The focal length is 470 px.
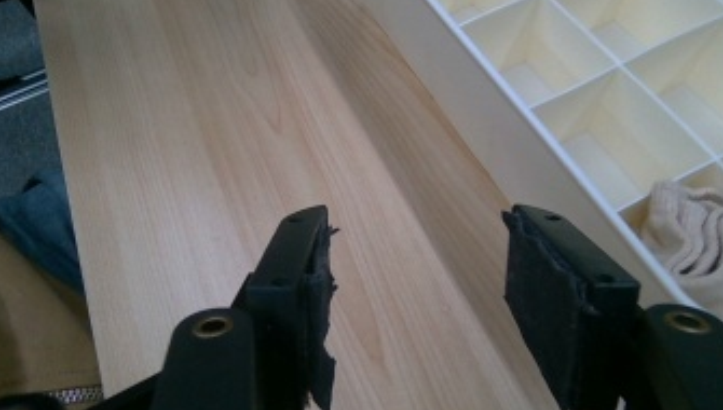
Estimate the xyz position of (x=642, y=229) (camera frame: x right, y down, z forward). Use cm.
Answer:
(11.4, 1.0, 18.6)

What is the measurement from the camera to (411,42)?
0.250 meters

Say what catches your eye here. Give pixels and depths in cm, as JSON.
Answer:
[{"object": "cloth", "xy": [717, 242], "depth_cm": 16.9}, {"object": "tray", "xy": [484, 121], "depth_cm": 20.7}]

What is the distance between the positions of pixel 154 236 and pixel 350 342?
121 mm

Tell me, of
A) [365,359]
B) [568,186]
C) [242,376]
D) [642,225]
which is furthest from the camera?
[365,359]

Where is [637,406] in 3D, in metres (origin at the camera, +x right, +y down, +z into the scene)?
(0.040, 0.029, 0.066)

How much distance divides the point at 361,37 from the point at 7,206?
0.948ft

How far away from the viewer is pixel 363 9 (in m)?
0.310

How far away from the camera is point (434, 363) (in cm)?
20.3

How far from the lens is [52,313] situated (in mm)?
250

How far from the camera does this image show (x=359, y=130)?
0.872 ft

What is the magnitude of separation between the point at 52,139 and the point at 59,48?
1.045 metres

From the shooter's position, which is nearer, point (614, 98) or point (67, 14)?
point (614, 98)

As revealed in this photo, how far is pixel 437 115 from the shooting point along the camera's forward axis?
0.264 metres

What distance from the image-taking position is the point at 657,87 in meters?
0.237

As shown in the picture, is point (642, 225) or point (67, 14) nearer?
point (642, 225)

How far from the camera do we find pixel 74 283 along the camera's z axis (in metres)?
0.317

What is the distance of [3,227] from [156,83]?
6.41 inches
